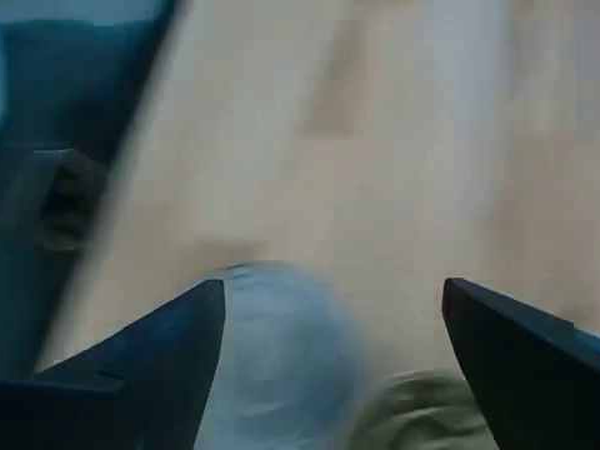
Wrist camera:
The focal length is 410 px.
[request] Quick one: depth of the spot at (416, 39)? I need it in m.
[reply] 0.248 m
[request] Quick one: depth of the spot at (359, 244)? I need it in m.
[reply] 0.212 m
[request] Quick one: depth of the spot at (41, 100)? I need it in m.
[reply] 0.281 m
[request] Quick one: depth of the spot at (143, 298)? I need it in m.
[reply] 0.220 m
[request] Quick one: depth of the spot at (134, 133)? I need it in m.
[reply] 0.258 m
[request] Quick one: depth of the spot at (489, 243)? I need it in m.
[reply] 0.202 m
